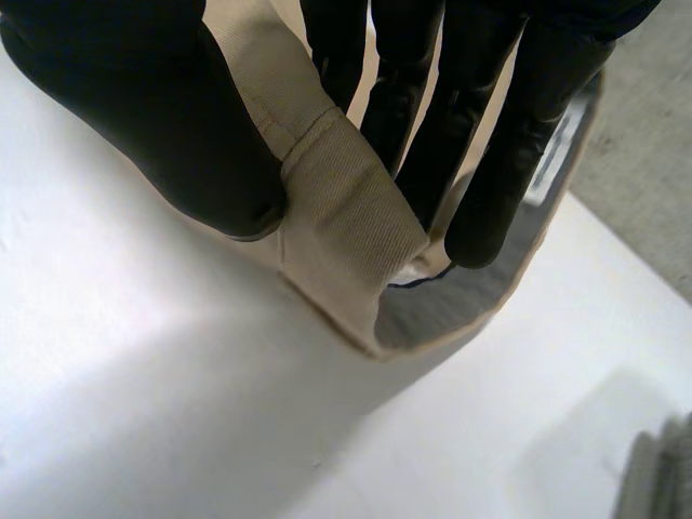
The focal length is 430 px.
What's the range from the camera to the spot at pixel [70, 328]? In millimetres, please.
Answer: The image puts the spot at pixel [70, 328] at a depth of 170 mm.
What's the range from the camera to the spot at pixel [464, 345]? In millimetres, please.
Answer: The image puts the spot at pixel [464, 345] at a depth of 270 mm.
What's the range from the camera to the spot at pixel [581, 399]? In millimetres, please.
Answer: The image puts the spot at pixel [581, 399] at a depth of 291 mm.
What's the range from the camera to the spot at pixel [637, 220]? In millimetres, please.
Answer: The image puts the spot at pixel [637, 220] at a depth of 548 mm.
What's the range from the camera to the spot at pixel [143, 482]? In millimetres, please.
Answer: The image puts the spot at pixel [143, 482] at a depth of 148 mm.
What's the range from the camera to the spot at pixel [564, 363]? In millimetres, please.
Answer: The image puts the spot at pixel [564, 363] at a depth of 308 mm.
Camera distance of the spot at pixel [376, 371]? In millimetres, please.
Answer: The distance from the camera to the spot at pixel [376, 371] is 225 mm.
